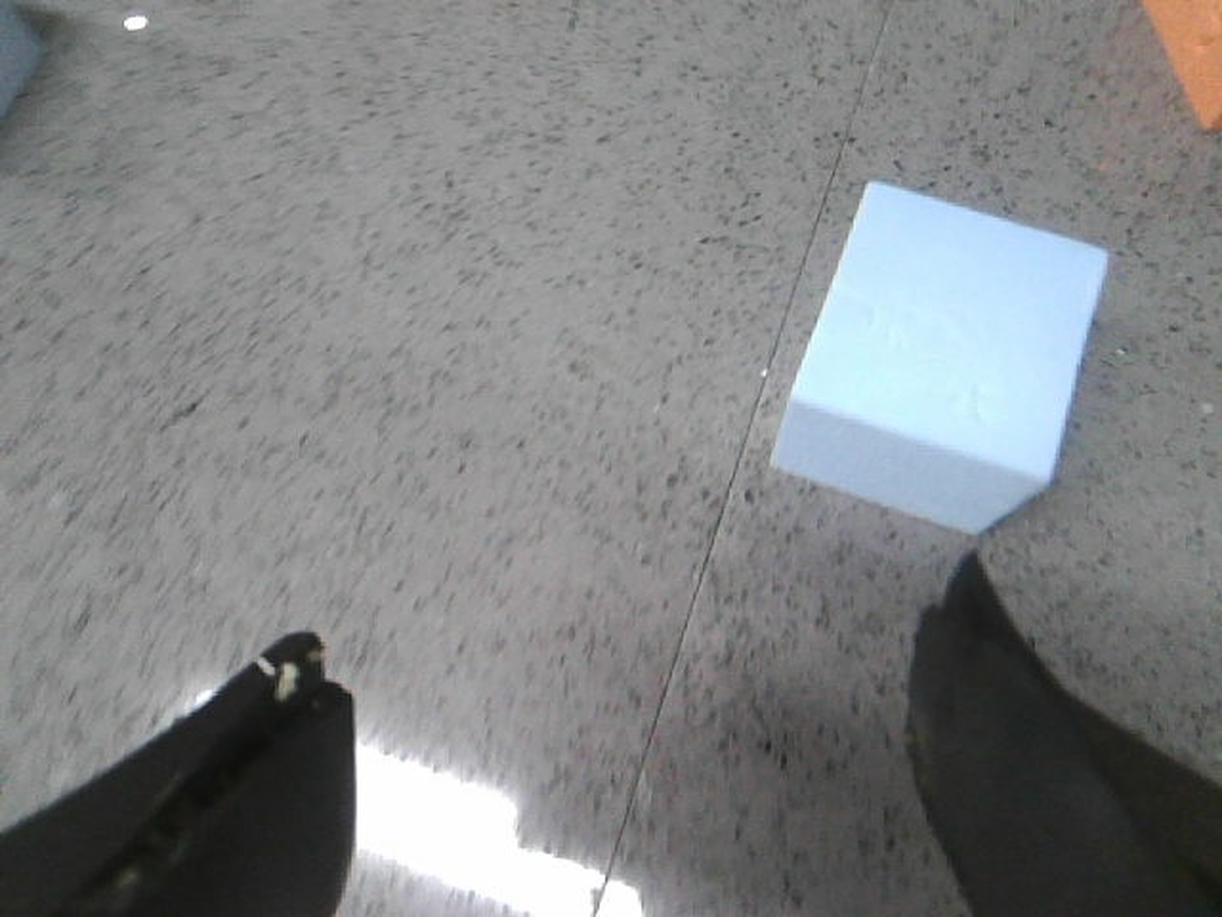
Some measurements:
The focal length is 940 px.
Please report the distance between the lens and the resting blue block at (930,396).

216 millimetres

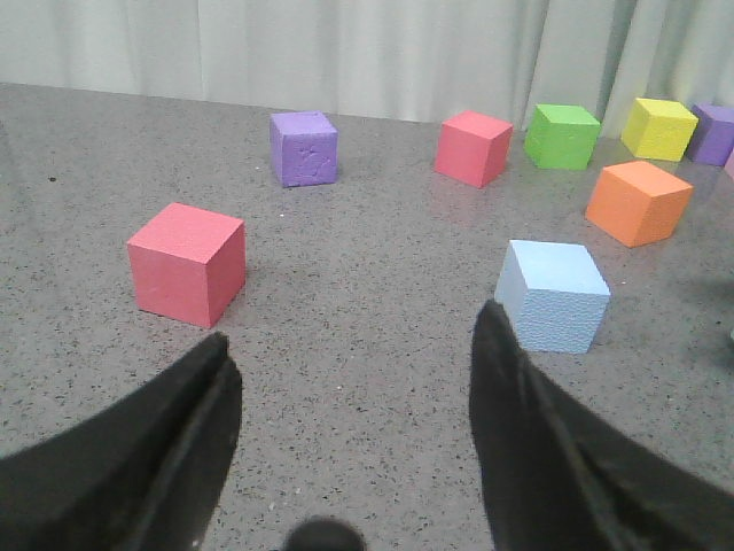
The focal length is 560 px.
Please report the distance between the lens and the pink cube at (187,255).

385 millimetres

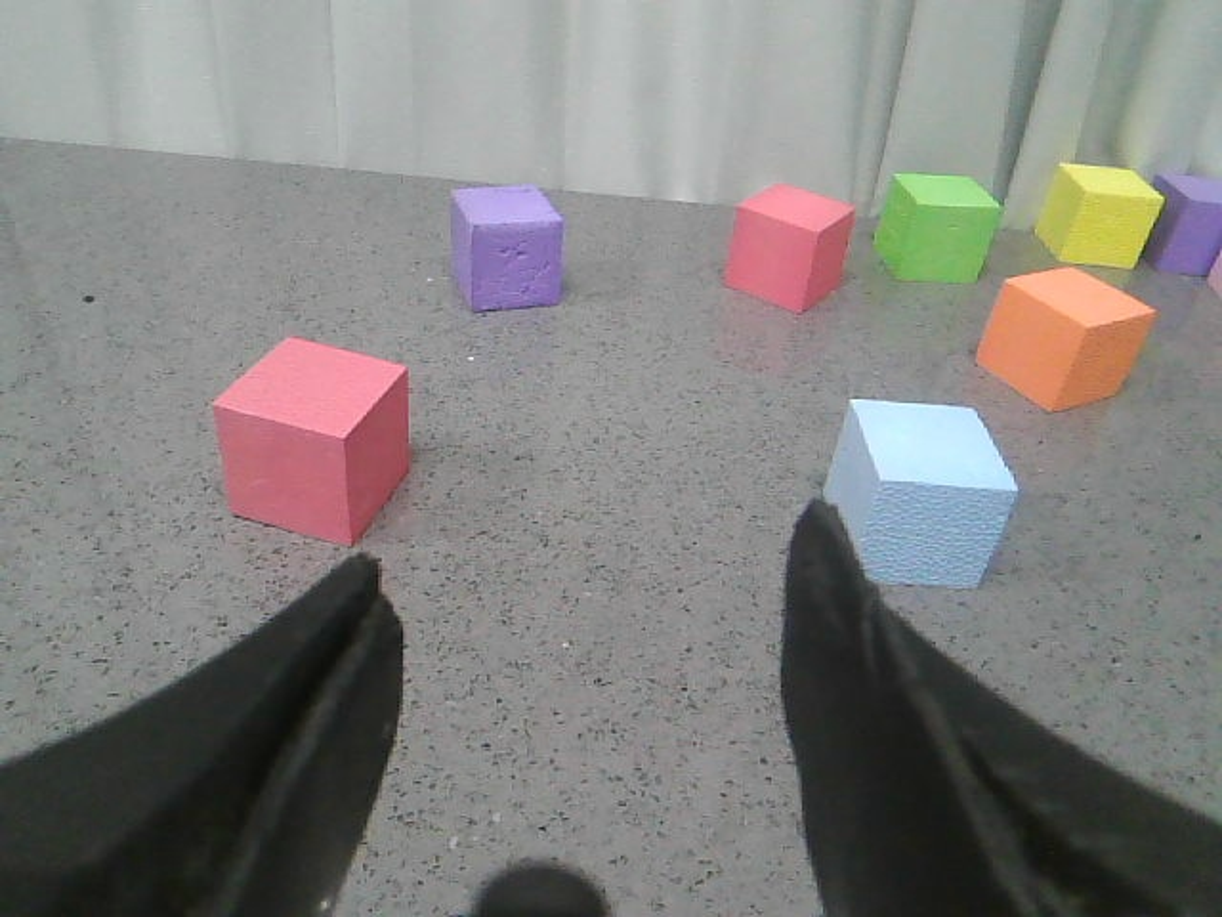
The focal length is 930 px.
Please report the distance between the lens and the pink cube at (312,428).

384 millimetres

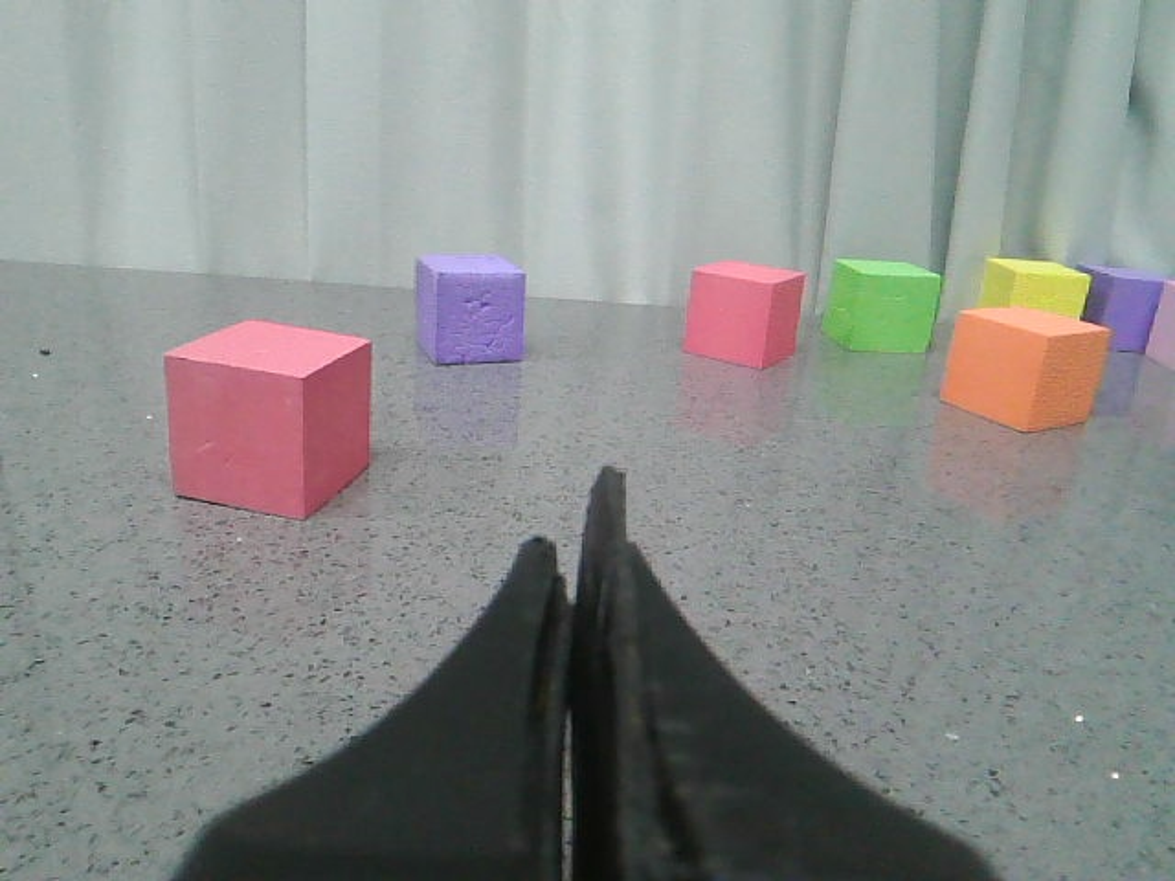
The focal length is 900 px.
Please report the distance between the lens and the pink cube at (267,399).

349 millimetres

